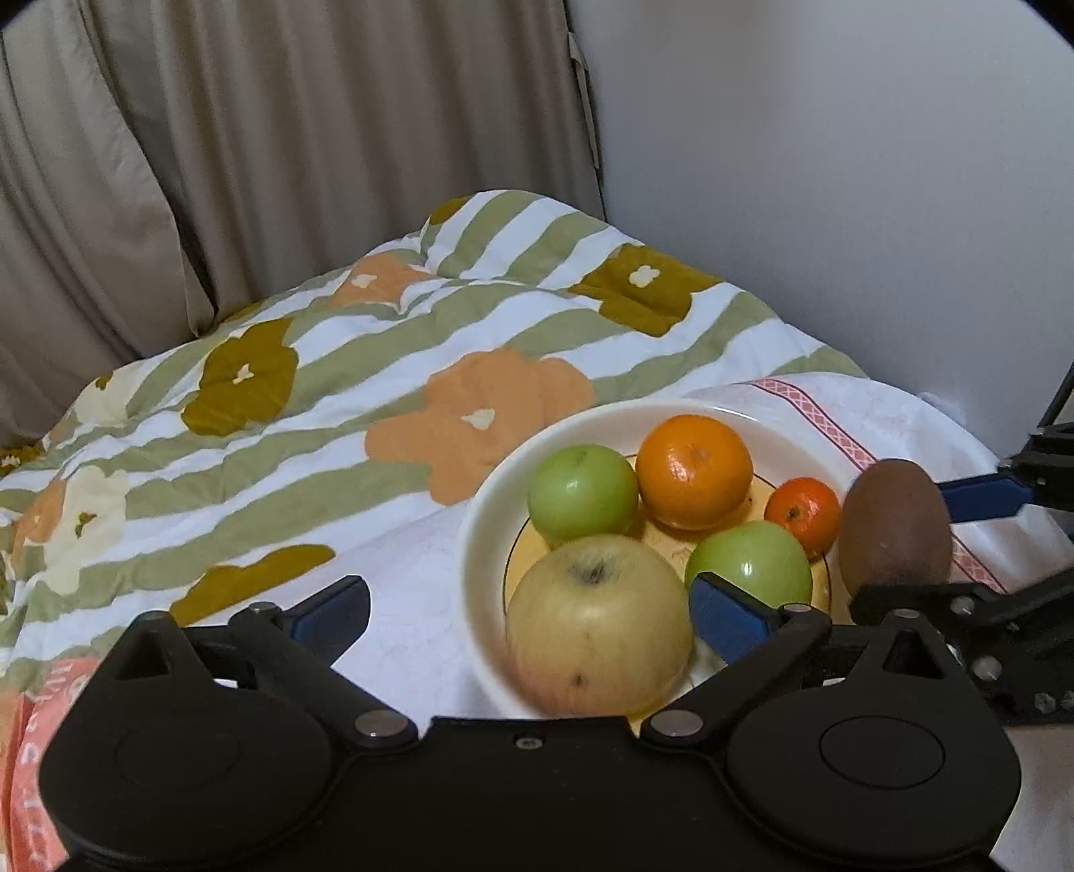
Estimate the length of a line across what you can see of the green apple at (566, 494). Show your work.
Actual span ~ 5.2 cm
Edges: (528, 501), (637, 483)
Apparent span = sqrt((637 - 528)**2 + (501 - 483)**2) = 110 px
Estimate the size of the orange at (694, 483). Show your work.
Actual span ~ 5.6 cm
Edges: (694, 415), (694, 530)
Apparent span = 530 - 415 = 115 px
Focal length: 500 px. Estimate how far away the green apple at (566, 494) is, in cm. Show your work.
Distance from the camera = focal length * actual span / apparent span = 500 * 5.2 / 110 = 23.6 cm
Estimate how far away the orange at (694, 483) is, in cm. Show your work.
Distance from the camera = focal length * actual span / apparent span = 500 * 5.6 / 115 = 24.3 cm
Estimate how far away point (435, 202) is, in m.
1.13
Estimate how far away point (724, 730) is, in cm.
6.1
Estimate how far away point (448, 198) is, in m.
1.14
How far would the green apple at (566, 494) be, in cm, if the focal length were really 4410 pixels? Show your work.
Distance from the camera = focal length * actual span / apparent span = 4410 * 5.2 / 110 = 208.5 cm
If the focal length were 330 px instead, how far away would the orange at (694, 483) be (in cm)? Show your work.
Distance from the camera = focal length * actual span / apparent span = 330 * 5.6 / 115 = 16.1 cm
